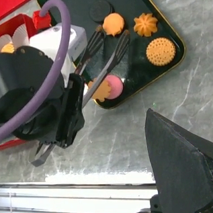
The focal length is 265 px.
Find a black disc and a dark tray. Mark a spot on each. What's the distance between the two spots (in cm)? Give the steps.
Black disc: pixel (100, 9), depth ≈ 51.7 cm
Dark tray: pixel (161, 17), depth ≈ 44.9 cm
Difference across the image ≈ 10.2 cm
Depth difference = 51.7 - 44.9 = 6.8 cm
Straight-line distance = sqrt(difference across the image^2 + depth difference^2) = sqrt(10.2^2 + 6.8^2) = 12.3 cm
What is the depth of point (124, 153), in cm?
47.0
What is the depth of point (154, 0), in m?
0.478
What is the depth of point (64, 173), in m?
0.521
